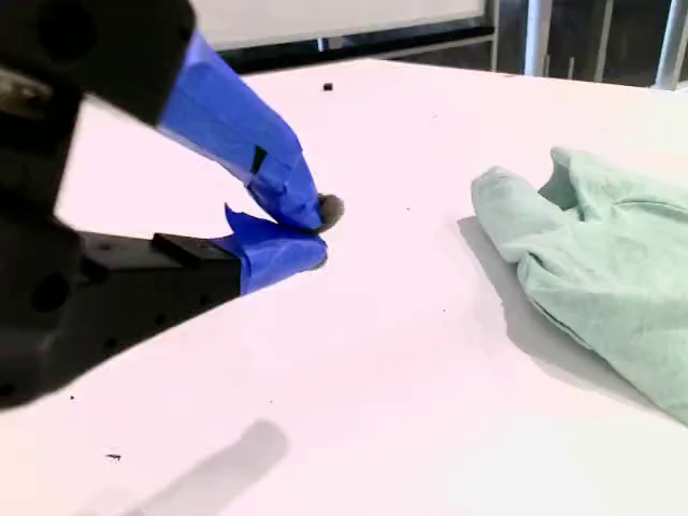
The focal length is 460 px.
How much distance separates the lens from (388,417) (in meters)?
0.124

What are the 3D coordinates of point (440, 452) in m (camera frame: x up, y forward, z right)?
(-0.054, 0.113, 0.017)

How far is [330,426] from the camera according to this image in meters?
0.123

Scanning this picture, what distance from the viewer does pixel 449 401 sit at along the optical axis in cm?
12.6

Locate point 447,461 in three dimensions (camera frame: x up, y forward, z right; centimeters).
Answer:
(-5.5, 11.0, 1.9)

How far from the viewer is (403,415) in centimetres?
12.3

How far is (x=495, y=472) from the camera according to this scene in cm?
10.7

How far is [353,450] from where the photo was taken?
115mm

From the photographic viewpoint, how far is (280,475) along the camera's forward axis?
0.367ft

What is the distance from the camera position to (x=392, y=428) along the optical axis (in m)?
0.120

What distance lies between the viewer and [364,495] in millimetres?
105

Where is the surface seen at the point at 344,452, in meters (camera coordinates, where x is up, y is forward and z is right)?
(-0.055, 0.115, -0.006)
